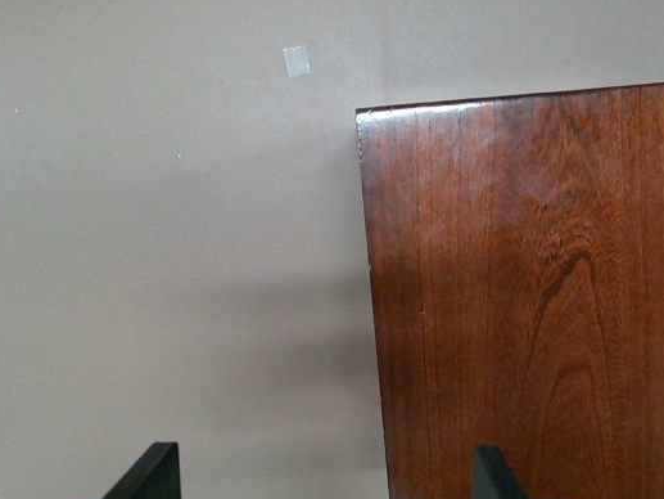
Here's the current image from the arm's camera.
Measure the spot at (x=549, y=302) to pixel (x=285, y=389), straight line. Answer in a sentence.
Measured point to point, the spot at (x=549, y=302) and pixel (x=285, y=389) are 14.1 inches apart.
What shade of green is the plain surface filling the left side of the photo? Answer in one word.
Grey
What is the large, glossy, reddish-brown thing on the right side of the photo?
It is a polished wooden panel or piece of furniture with visible grain.
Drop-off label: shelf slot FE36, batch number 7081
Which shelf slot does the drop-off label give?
Slot FE36
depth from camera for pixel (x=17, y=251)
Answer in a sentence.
Relative to the camera, pixel (x=17, y=251) sits at a depth of 23.7 inches.
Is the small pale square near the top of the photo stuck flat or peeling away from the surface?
It appears to be lying flat against the surface.
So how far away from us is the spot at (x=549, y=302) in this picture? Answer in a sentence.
The spot at (x=549, y=302) has a depth from the camera of 14.3 inches.
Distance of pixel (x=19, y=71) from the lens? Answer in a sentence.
In this image, the depth of pixel (x=19, y=71) is roughly 22.3 inches.
